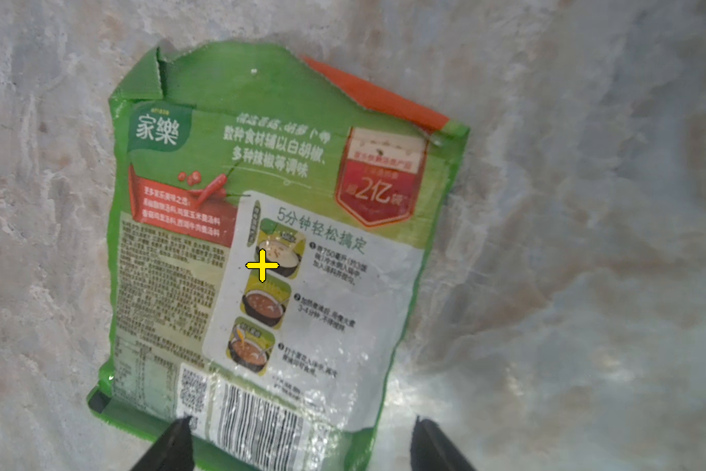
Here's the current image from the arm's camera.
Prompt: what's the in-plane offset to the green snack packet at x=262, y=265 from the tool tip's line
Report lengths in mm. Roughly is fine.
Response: It needs 12 mm left and 28 mm up.

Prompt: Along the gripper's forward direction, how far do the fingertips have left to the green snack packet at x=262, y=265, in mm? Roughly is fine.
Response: About 40 mm.

